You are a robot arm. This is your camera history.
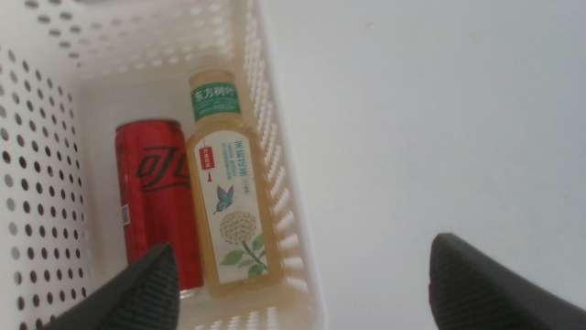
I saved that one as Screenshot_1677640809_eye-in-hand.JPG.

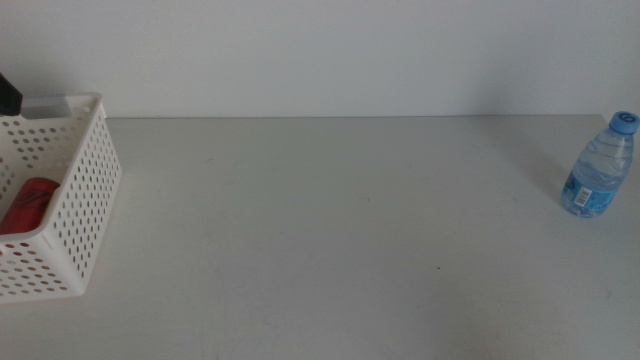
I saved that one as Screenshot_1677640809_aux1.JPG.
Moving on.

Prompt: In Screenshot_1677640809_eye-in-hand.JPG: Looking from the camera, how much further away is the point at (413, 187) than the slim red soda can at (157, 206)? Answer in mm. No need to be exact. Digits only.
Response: 90

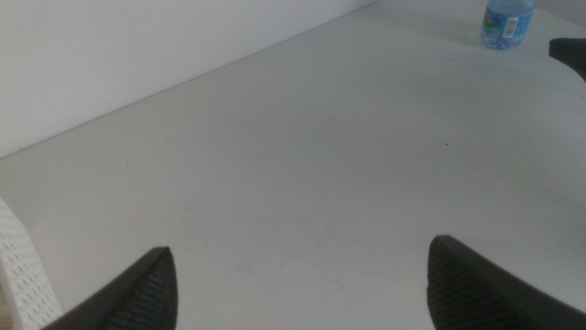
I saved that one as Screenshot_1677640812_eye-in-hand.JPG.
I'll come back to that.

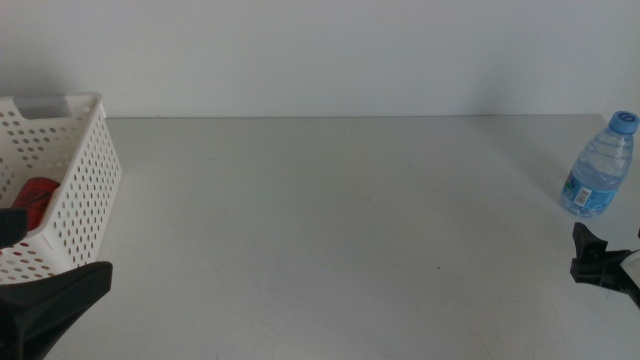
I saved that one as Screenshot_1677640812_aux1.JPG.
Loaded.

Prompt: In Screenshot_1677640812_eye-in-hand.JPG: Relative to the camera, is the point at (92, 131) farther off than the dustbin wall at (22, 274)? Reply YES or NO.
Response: YES

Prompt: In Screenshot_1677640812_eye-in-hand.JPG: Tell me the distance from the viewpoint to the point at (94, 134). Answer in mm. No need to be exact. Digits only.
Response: 623

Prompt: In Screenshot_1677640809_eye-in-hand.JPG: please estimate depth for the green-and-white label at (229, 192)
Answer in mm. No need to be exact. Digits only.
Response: 309

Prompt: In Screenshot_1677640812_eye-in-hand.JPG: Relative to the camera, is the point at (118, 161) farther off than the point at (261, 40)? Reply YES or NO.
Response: NO

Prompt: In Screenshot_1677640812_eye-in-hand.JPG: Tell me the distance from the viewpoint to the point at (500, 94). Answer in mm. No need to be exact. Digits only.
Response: 580

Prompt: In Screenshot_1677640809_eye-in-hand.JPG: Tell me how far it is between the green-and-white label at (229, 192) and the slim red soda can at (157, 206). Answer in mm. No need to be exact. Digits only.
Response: 54

